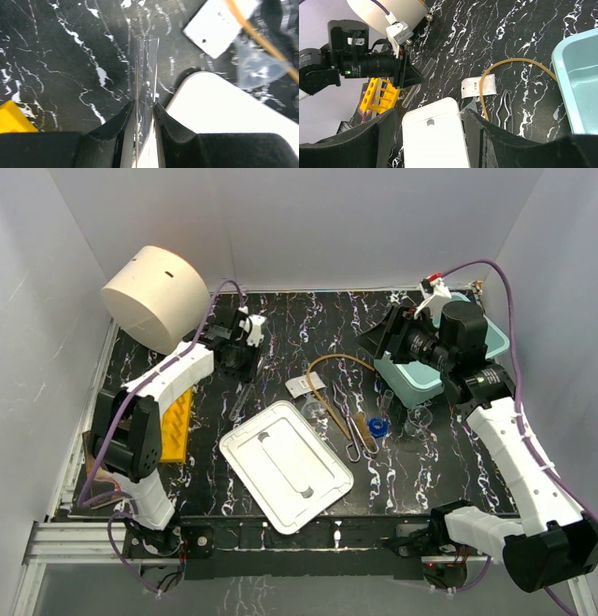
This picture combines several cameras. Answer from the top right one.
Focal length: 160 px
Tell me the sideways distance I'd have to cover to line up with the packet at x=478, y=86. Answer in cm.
right 12.1
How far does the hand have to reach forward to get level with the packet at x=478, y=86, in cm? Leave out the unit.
21.9
